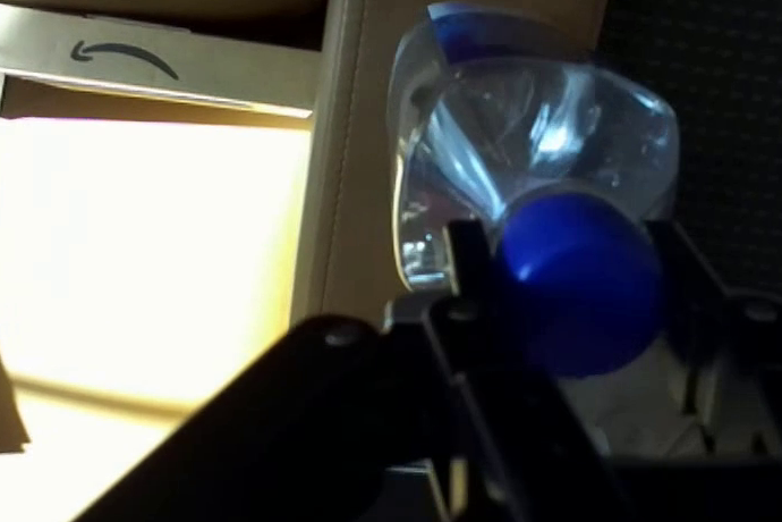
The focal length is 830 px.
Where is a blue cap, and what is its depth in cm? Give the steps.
Location: (577, 259)
Edges: (565, 193), (598, 374)
Span in the image = √((598 − 565)² + (374 − 193)²) = 184 px
Actual span ≈ 3.4 cm
Distance from the camera = focal length × actual span / span in the image = 830 × 3.4 / 184 = 15.3 cm
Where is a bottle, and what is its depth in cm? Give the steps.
Location: (536, 143)
Edges: (393, 177), (673, 208)
Span in the image = √((673 − 393)² + (208 − 177)²) = 282 px
Actual span ≈ 6.3 cm
Distance from the camera = focal length × actual span / span in the image = 830 × 6.3 / 282 = 18.5 cm
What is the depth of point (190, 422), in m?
0.101
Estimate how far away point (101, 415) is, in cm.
63.7
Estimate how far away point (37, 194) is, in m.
0.578
